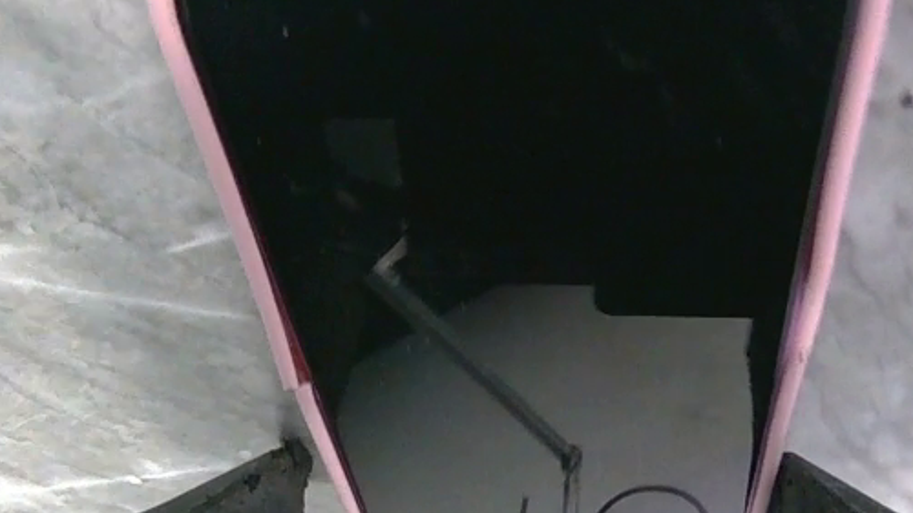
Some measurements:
Report fingertip-to-phone range. Roughly is fine. roughly 7 centimetres
